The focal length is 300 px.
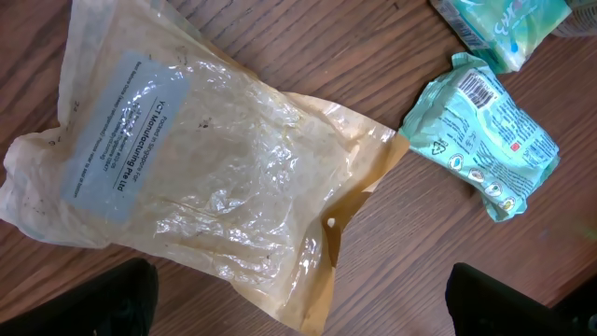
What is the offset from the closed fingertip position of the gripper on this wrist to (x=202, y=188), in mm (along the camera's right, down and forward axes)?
(-50, -24, 63)

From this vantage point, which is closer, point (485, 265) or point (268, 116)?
point (268, 116)

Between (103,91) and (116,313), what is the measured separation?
0.104 metres

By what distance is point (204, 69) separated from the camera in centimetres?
14.9

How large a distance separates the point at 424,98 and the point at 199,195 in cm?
16.2

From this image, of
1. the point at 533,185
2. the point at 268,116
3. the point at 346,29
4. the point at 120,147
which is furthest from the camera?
the point at 533,185

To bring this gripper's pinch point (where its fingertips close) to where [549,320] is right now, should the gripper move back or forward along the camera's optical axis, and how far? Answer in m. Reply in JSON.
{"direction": "back", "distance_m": 0.034}

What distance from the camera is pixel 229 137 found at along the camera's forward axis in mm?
158

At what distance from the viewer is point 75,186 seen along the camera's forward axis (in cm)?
14.1

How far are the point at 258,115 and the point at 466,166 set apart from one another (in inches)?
5.84

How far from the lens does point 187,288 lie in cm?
22.3

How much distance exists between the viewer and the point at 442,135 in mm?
202

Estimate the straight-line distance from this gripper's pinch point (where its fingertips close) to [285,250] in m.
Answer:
0.096

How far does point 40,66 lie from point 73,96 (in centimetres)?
2.1

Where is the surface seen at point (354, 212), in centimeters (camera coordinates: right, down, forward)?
(3.9, 3.1, 21.8)

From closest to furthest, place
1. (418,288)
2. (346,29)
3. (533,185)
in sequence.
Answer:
(346,29) → (533,185) → (418,288)

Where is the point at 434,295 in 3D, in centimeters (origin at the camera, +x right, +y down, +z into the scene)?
(12.9, 12.1, 28.8)

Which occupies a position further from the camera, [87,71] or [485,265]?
[485,265]

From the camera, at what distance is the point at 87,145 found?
138 millimetres

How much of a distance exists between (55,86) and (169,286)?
146 mm

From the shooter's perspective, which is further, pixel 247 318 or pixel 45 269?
pixel 247 318

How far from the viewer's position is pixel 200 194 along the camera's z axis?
0.520 ft

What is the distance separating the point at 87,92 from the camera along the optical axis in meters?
0.149

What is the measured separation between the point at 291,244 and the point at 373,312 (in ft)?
0.459

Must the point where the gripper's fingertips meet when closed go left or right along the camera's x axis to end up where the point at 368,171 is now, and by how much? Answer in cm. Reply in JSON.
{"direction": "right", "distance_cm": 4.9}

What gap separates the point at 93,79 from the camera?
5.76 inches

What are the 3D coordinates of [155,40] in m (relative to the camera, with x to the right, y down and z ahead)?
(-0.069, -0.061, 0.143)
